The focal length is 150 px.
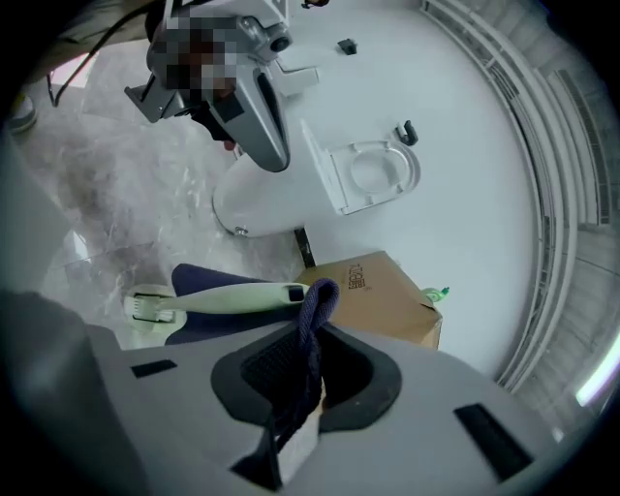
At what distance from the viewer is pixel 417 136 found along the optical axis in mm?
738

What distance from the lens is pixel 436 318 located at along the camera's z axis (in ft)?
0.98

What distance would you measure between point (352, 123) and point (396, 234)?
3.027ft

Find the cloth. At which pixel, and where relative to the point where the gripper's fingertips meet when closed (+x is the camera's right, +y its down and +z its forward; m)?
(312,330), offset (0.008, 0.004, -0.012)

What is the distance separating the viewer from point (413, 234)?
0.96 metres

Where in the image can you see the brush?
(224,299)

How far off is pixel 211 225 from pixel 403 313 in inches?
27.51

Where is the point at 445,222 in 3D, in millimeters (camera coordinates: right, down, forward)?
(1019, -206, 874)

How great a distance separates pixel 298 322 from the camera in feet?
0.32

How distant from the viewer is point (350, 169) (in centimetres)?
70.7

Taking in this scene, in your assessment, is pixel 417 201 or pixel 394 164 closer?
pixel 394 164

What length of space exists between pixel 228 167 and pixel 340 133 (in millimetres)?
864

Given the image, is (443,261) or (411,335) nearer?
(411,335)

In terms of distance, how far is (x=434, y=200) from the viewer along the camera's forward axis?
2.842ft

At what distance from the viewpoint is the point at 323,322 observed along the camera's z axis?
9.8 cm

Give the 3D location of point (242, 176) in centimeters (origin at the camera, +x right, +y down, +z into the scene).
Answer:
(-20.7, -22.0, 39.5)

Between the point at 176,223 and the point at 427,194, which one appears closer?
the point at 176,223

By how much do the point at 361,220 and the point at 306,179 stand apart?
802 mm

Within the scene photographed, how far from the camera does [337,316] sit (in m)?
0.47
